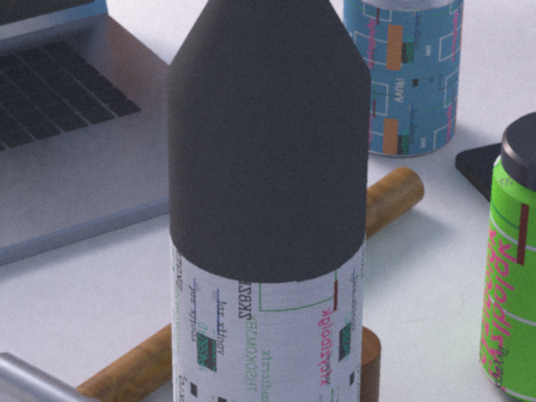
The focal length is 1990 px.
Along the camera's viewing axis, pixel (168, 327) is 1.05m out.
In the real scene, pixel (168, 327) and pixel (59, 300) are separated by 0.09m, point to point.
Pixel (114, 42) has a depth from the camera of 1.35m.
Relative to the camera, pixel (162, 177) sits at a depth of 1.21m.
